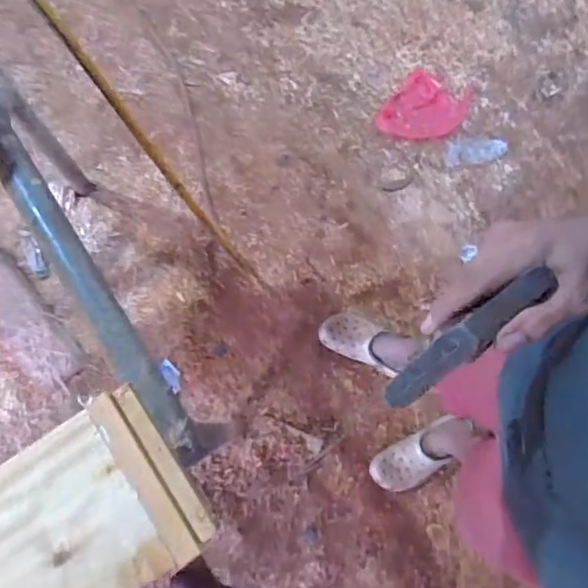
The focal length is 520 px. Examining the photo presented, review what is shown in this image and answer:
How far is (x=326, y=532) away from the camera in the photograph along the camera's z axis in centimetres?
129.9

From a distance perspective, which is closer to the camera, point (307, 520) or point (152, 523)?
point (152, 523)

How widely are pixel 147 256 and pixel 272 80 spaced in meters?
0.682

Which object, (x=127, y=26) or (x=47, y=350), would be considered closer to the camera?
(x=47, y=350)

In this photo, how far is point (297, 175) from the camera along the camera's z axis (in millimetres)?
1493

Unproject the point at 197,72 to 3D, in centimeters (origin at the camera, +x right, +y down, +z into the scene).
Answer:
(-30.2, -69.0, 160.5)

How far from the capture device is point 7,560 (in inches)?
16.59

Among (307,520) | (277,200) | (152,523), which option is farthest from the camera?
(277,200)

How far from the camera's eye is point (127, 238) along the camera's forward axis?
4.750 feet

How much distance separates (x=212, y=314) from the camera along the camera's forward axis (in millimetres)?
1400

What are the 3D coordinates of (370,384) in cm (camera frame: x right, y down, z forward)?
(20.1, 23.9, 136.0)

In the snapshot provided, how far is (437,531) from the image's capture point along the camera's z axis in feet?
4.223

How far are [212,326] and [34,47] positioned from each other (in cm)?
103.7

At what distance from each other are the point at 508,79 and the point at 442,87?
0.198 metres

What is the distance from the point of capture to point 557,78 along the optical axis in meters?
1.549

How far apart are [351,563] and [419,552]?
6.68 inches

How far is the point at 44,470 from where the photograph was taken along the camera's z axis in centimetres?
43.7

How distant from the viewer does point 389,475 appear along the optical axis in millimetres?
1297

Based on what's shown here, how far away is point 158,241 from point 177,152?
0.277m

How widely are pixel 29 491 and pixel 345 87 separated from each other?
4.850ft

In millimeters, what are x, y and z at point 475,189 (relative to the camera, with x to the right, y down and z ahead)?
(541, -311, 1534)

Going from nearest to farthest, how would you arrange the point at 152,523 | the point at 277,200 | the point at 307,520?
the point at 152,523, the point at 307,520, the point at 277,200

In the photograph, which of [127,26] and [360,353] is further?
[127,26]
